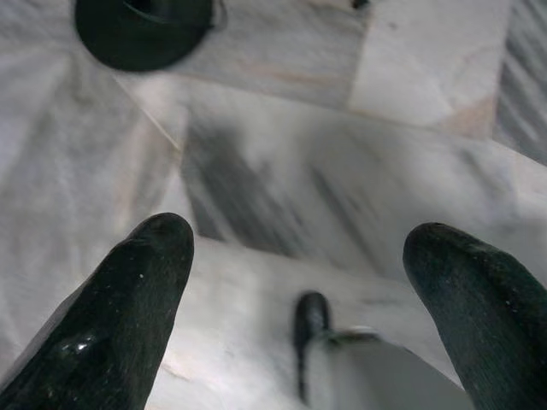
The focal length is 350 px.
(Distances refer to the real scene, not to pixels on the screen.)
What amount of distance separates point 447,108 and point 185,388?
2.402ft

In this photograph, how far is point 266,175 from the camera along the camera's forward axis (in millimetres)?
681

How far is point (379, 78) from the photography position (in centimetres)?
72.0

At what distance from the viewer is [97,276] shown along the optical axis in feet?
0.217

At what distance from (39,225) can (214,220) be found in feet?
1.111

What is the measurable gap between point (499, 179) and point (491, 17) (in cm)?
37.2

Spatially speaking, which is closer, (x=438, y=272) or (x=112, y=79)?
(x=438, y=272)

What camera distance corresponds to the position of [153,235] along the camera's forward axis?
82 millimetres

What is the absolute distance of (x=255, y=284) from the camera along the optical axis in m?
0.638

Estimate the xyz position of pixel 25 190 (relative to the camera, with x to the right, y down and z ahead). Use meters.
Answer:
(-0.495, -0.026, 0.684)

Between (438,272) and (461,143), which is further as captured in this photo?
(461,143)

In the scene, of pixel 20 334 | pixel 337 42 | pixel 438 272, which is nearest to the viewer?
pixel 438 272

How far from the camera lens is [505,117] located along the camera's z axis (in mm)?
699

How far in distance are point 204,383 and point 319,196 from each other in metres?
0.397

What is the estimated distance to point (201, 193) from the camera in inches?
26.60

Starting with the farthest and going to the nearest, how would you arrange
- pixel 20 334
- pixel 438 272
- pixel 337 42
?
pixel 337 42 → pixel 20 334 → pixel 438 272

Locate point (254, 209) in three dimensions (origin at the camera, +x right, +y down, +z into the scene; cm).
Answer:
(-4.1, 1.1, 66.8)

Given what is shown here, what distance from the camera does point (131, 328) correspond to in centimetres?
6.2

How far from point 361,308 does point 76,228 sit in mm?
557

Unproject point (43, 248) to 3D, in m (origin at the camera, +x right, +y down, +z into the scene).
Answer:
(-0.444, 0.086, 0.661)

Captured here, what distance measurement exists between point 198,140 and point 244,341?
1.287 ft

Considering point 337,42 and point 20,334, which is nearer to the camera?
point 20,334

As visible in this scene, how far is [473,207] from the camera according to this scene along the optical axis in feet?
2.187
